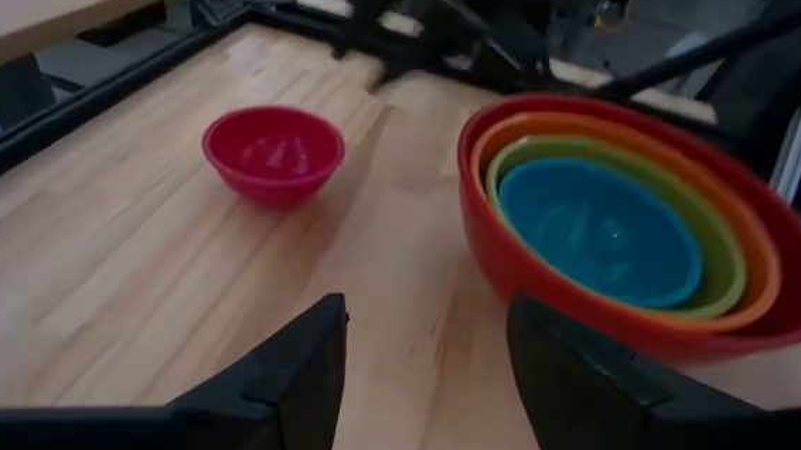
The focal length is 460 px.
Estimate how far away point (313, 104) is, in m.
0.547
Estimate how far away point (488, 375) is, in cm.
32.2
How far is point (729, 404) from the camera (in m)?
0.060
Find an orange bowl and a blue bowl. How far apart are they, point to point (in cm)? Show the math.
Orange bowl: at (527, 125), depth ≈ 38.9 cm
Blue bowl: at (586, 217), depth ≈ 39.8 cm
Difference across the image ≈ 9.5 cm
Depth difference = 39.8 - 38.9 = 0.9 cm
Total distance = √(difference across the image² + depth difference²) = √(9.5² + 0.9²) = 9.5 cm
